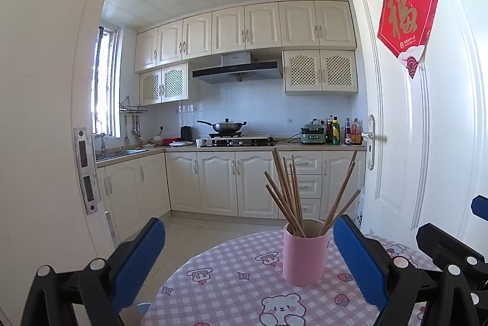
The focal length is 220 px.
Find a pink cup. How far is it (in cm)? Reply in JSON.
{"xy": [303, 254], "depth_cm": 33.7}
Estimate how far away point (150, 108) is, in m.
2.76
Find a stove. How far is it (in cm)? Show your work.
Position in the image: (240, 140)
Endpoints: (207, 139), (273, 139)
Size in pixels = 273 - 207 = 66 px
True size ~ 69.8 cm
Distance = focal length * true size / size in pixels = 220 * 69.8 / 66 = 232.7 cm
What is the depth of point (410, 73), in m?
0.53
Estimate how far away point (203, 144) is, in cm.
232.2
